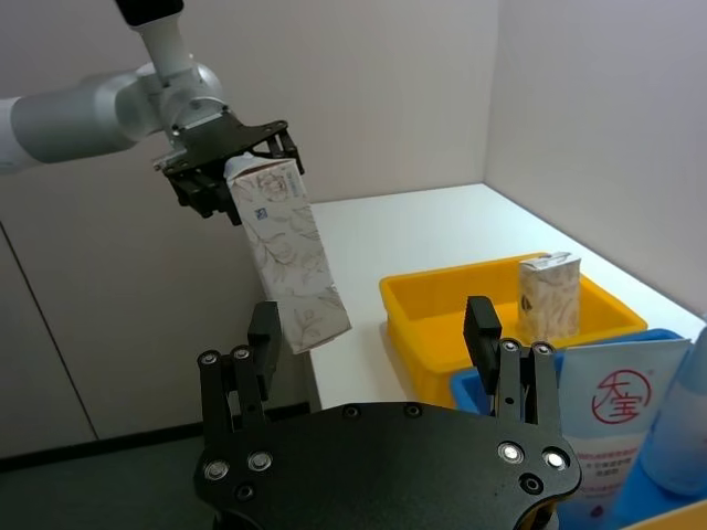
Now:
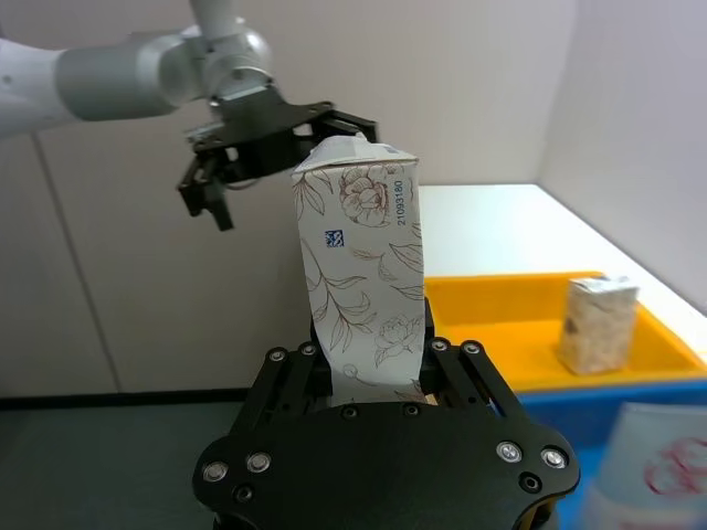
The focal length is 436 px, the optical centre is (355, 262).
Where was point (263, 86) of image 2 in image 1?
[219, 113]
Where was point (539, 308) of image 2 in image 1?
[497, 292]
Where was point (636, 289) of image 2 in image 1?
[577, 262]
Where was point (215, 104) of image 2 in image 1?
[177, 133]
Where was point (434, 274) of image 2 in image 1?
[395, 273]
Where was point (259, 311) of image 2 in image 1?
[232, 336]
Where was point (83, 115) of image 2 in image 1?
[43, 158]
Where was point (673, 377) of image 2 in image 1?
[616, 333]
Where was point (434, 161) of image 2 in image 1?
[386, 171]
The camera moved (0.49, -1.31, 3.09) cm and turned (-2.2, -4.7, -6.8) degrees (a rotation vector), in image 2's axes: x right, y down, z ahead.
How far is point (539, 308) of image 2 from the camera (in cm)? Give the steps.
Match in image 1: (497, 292)
Lens distortion: small
With the camera's turn undone = (497, 292) rotated by (2.2, 4.7, 6.8) degrees = (533, 295)
Shift in y = 295 − 308 = -13 px
Pixels from centre = 295 − 262 = 33 px
Depth = (focal length × move down − pixels from centre × move ahead) / shift = (436 × (-1.31) − 33 × 3.09) / (-13) = (-571.16 − 101.97) / (-13) = -673.13 / (-13) = 51.8 cm
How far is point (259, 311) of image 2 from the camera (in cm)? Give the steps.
Match in image 1: (232, 336)
Lens distortion: small
With the camera's turn undone = (232, 336) rotated by (2.2, 4.7, 6.8) degrees = (264, 305)
Shift in y = 305 − 311 = -6 px, too small to triangulate
Estimated depth ≈ 107.4 cm
